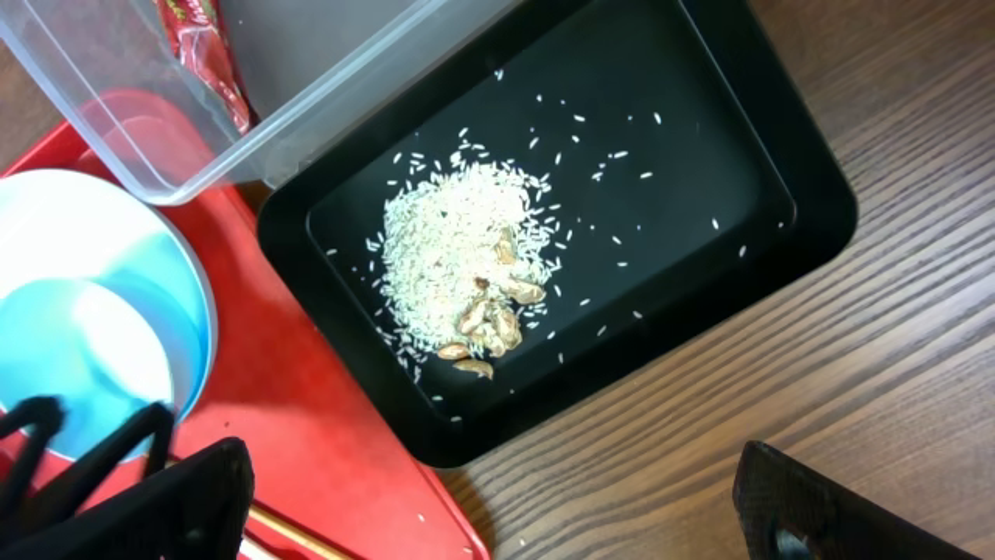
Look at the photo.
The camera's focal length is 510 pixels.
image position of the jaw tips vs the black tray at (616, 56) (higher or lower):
lower
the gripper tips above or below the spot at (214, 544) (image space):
above
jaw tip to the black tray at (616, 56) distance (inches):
9.6
